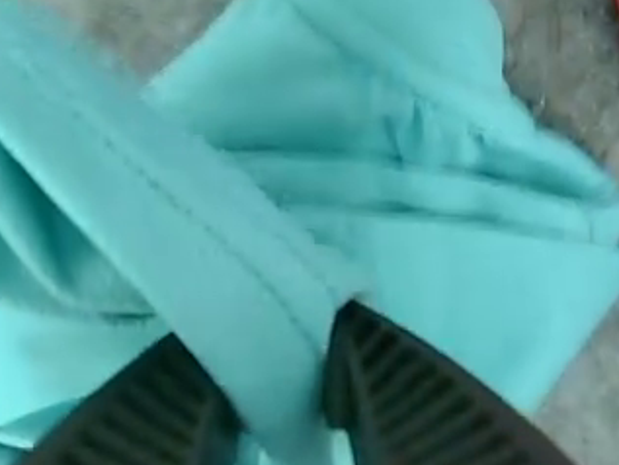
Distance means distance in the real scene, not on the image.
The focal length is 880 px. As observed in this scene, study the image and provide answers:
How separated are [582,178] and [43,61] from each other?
121 millimetres

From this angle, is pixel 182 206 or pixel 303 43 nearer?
pixel 182 206

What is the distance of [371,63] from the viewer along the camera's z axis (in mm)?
181

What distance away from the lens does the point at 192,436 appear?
0.350 ft

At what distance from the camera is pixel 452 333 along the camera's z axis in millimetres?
188

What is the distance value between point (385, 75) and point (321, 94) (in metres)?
0.014

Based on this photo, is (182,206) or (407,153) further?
(407,153)

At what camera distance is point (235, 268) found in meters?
0.128

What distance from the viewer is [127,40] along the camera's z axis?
23.3cm

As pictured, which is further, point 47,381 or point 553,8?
point 553,8

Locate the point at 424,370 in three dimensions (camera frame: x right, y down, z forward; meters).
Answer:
(0.015, 0.018, 0.116)

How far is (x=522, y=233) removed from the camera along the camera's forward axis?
0.189 metres

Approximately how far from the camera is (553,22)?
226 millimetres

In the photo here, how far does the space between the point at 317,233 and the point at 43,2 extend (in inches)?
4.28

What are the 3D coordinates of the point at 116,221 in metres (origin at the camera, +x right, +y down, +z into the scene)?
(-0.026, -0.002, 0.119)

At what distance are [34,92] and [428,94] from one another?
89 millimetres

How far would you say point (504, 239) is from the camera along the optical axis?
0.615ft
